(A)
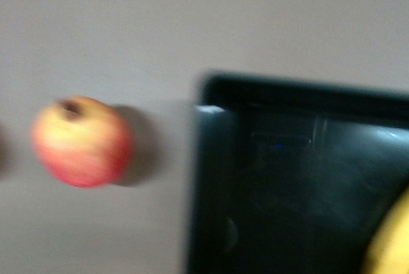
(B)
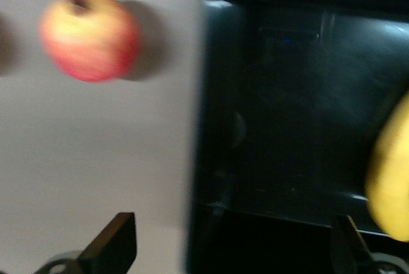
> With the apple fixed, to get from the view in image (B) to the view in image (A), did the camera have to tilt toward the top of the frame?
Yes.
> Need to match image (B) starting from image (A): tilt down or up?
Down.
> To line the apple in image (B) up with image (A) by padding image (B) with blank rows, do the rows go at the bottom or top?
Top.
